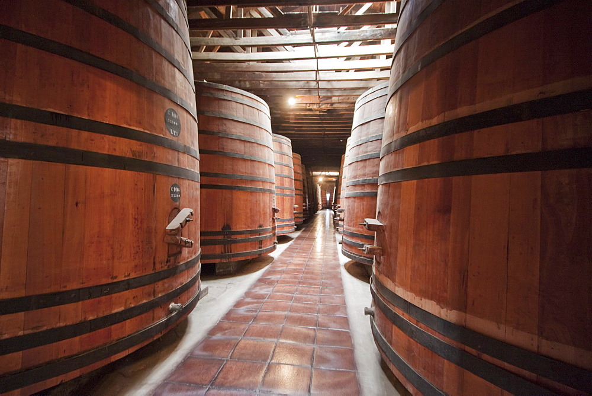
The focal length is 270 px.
the large wooden barrel @ (234, 175) span ... 279 cm.
distance camera to the large wooden barrel @ (234, 175) ... 410 cm.
required jaw opening for the black metal band @ (238, 254) ... 7 cm.
width across the wooden ceiling beam @ (293, 21) ... 23 cm.
the large wooden barrel @ (234, 175)–the wooden ceiling plank @ (301, 38) distance ... 282 cm.
